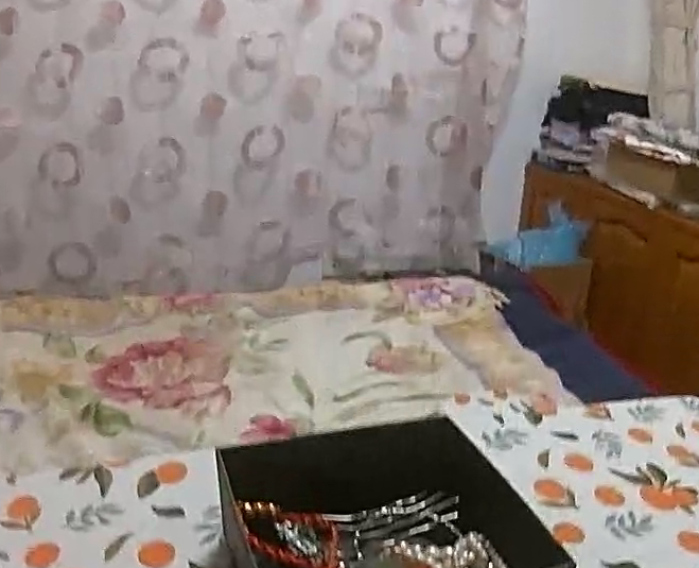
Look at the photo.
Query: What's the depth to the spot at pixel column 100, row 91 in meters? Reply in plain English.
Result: The depth is 1.89 meters.
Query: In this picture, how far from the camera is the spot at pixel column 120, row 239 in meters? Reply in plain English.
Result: 2.05 meters, roughly.
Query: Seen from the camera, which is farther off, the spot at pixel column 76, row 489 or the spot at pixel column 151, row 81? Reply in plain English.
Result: It would be the spot at pixel column 151, row 81.
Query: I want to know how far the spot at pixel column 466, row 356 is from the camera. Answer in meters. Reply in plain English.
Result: Maybe 1.24 meters.
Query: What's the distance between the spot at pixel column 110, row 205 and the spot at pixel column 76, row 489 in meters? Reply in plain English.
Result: 1.80 meters or so.
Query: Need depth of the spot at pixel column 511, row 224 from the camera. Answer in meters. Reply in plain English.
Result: Approximately 2.46 meters.
